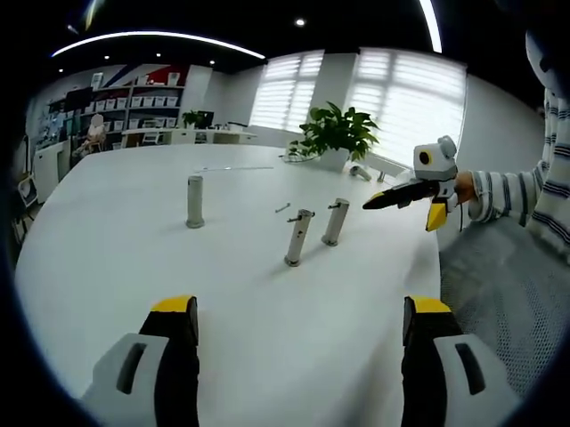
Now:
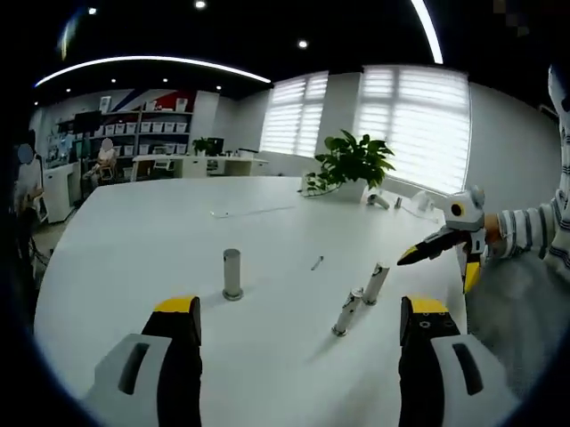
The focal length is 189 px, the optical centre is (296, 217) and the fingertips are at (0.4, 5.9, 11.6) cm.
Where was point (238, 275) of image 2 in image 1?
[200, 203]
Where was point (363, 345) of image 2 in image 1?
[317, 277]
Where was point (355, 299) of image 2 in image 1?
[304, 217]
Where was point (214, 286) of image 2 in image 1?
[180, 218]
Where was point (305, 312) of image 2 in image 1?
[261, 242]
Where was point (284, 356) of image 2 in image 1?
[231, 274]
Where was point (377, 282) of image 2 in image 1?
[337, 220]
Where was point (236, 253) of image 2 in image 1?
[199, 179]
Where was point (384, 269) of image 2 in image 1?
[343, 205]
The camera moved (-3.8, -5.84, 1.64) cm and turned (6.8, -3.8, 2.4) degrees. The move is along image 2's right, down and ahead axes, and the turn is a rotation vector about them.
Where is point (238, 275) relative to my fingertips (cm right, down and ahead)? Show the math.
Match in image 1: (200, 203)
Lens distortion: too large to triangulate
Estimated depth ≈ 21.0 cm
Right of the camera ≈ -6.9 cm
Down from the camera ≈ 6.9 cm
Offset = (right, down, depth) − fingertips = (-6.9, 6.9, 21.0) − (0.4, 5.9, 11.6) = (-7.3, 1.0, 9.4) cm
Would closing now pinch that exact spot? no
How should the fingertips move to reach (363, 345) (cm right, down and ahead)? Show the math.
Match in image 1: (317, 277)
Lens distortion: too large to triangulate
Estimated depth ≈ 16.8 cm
Right of the camera ≈ 7.6 cm
Down from the camera ≈ 14.5 cm
Offset = (right, down, depth) − fingertips = (7.6, 14.5, 16.8) − (0.4, 5.9, 11.6) = (7.2, 8.6, 5.2) cm
Would closing now pinch that exact spot? no
